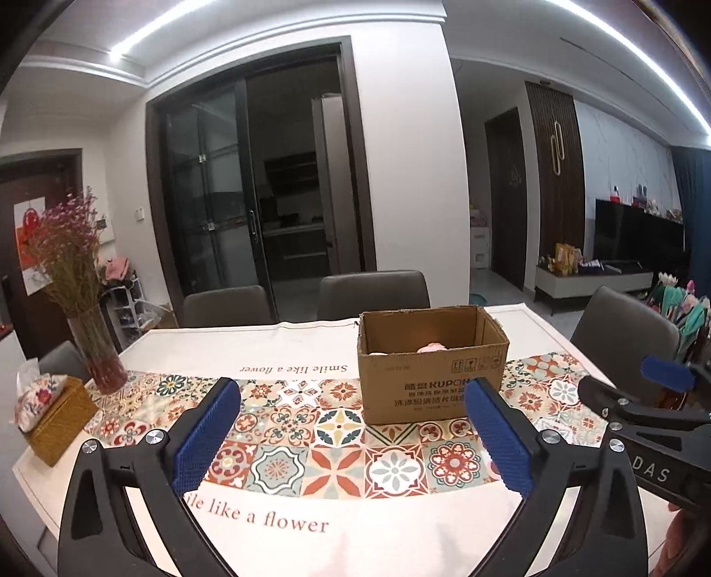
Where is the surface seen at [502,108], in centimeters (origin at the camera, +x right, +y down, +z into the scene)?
(175.8, -227.0, 224.0)

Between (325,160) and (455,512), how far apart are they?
185.8cm

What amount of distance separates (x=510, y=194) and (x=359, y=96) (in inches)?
93.73

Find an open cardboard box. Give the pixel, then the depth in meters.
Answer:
(431,377), 0.382 meters

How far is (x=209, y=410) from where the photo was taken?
8.6 cm

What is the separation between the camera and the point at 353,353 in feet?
2.209

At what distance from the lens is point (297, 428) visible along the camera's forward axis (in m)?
0.449

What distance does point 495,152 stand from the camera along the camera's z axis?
2.807 meters

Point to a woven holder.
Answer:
[49,415]

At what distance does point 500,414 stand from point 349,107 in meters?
1.673

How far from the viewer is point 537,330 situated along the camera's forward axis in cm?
64.0

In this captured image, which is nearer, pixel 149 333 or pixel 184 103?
pixel 149 333

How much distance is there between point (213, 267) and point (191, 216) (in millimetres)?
419

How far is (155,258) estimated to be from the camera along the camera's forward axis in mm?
1652

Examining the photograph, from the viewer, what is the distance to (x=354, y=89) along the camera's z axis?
1.238m

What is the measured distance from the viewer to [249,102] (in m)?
1.377

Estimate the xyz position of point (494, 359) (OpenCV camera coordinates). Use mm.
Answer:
(212, 86, 364)

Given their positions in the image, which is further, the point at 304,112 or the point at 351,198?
the point at 304,112
